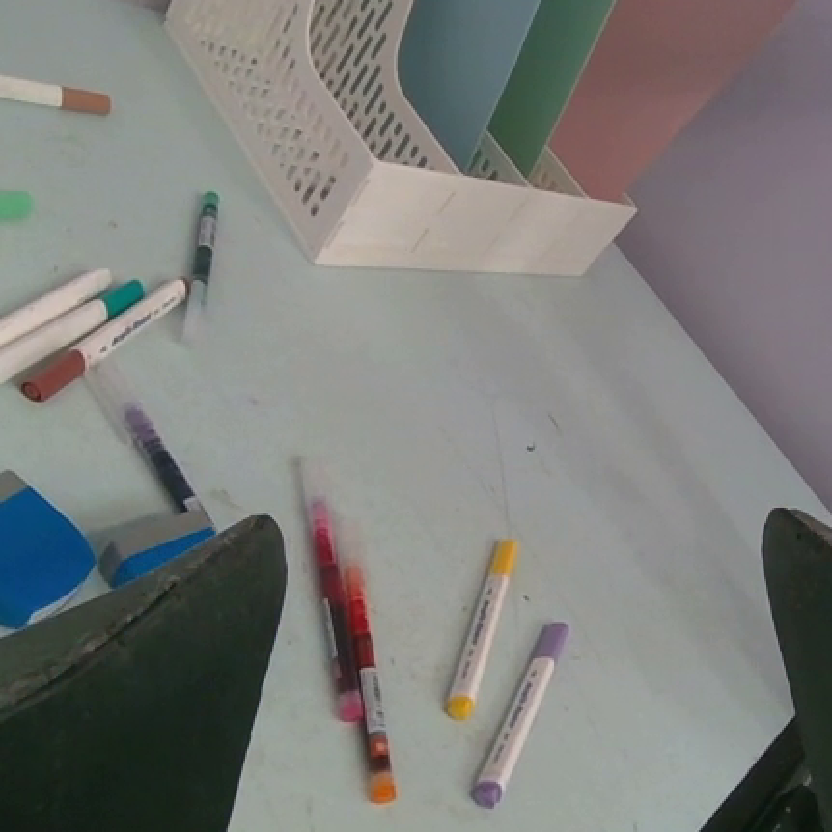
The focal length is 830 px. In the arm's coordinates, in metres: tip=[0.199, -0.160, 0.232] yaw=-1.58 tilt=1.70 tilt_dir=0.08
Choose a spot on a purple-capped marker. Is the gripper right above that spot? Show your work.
Purple-capped marker: pixel (551, 643)
Spot straight below the gripper: below the image
Error right in the image ≈ 0.177 m
Error up in the image ≈ 0.167 m
Image right, in the arm's axes = (cos(yaw), sin(yaw)) = (cos(-1.58), sin(-1.58)) = (-0.009, -1.000)
Image up, in the arm's axes = (-sin(yaw), cos(yaw)) = (1.000, -0.009)
Move = error right × image right + error up × image up = 0.177 × (-0.009, -1.000) + 0.167 × (1.000, -0.009) = (0.165, -0.179) m
Target = tip + move = (0.199, -0.160) + (0.165, -0.179) = (0.364, -0.339) m
Length of the move = √(0.165² + (-0.179)²) = 0.243 m
Lined up (within 0.02 m)? 0.243 ≥ 0.02, so no
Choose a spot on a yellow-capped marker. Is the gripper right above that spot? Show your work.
Yellow-capped marker: pixel (487, 610)
Spot straight below the gripper: below the image
Error right in the image ≈ 0.134 m
Error up in the image ≈ 0.170 m
Image right, in the arm's axes = (cos(yaw), sin(yaw)) = (cos(-1.58), sin(-1.58)) = (-0.009, -1.000)
Image up, in the arm's axes = (-sin(yaw), cos(yaw)) = (1.000, -0.009)
Move = error right × image right + error up × image up = 0.134 × (-0.009, -1.000) + 0.170 × (1.000, -0.009) = (0.169, -0.136) m
Target = tip + move = (0.199, -0.160) + (0.169, -0.136) = (0.368, -0.296) m
Length of the move = √(0.169² + (-0.136)²) = 0.217 m
Lined up (within 0.02 m)? 0.217 ≥ 0.02, so no
